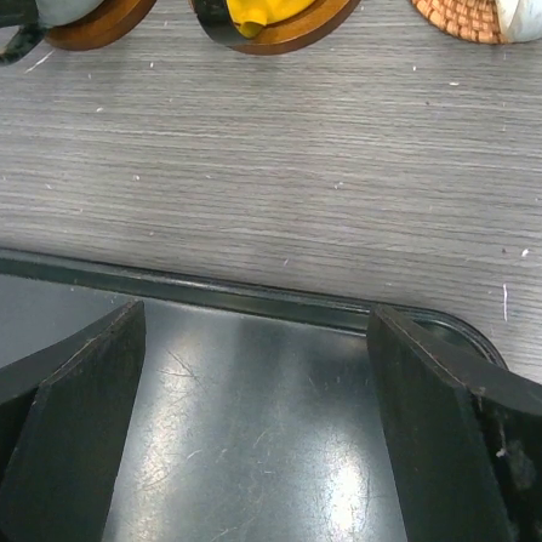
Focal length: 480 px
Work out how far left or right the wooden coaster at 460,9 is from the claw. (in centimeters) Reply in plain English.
Close to 10.2 centimeters to the right.
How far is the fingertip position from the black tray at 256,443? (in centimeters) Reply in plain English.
Something like 11.6 centimeters.
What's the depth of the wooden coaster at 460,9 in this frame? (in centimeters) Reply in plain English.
It's 23.7 centimeters away.
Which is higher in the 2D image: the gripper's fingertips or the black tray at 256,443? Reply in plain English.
The gripper's fingertips are higher in the 2D image.
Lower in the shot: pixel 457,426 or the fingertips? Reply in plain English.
In the shot, pixel 457,426 appears lower than the fingertips.
